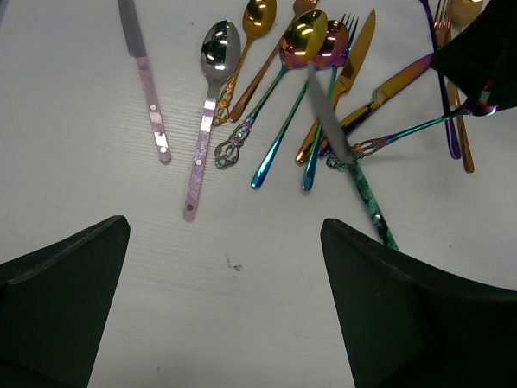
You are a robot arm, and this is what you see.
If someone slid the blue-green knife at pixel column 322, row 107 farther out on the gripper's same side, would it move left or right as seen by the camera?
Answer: right
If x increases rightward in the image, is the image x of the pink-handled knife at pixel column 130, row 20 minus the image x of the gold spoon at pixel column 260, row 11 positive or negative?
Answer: negative
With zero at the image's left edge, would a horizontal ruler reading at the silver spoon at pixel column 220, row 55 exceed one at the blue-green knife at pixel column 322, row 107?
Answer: no
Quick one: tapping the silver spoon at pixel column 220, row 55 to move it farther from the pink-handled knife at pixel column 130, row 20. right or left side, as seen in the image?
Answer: left
